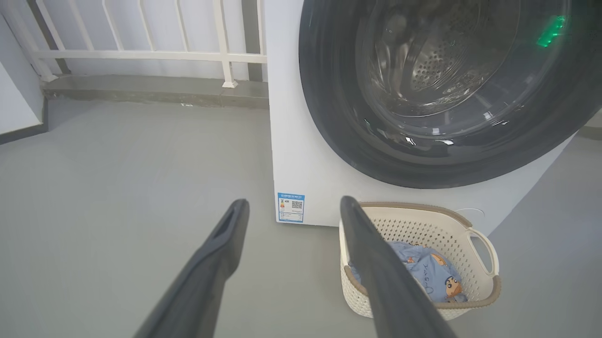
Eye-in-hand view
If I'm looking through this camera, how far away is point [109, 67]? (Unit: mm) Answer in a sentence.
Looking through the camera, point [109, 67] is about 1227 millimetres away.
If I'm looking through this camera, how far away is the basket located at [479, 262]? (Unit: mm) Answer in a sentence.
Looking through the camera, the basket located at [479, 262] is about 437 millimetres away.
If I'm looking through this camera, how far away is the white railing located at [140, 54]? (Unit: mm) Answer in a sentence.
Looking through the camera, the white railing located at [140, 54] is about 1110 millimetres away.
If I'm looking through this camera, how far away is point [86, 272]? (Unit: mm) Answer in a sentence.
Looking through the camera, point [86, 272] is about 508 millimetres away.
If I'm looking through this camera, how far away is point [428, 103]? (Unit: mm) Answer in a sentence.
Looking through the camera, point [428, 103] is about 448 millimetres away.
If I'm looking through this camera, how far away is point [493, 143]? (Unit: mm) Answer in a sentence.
Looking through the camera, point [493, 143] is about 395 millimetres away.
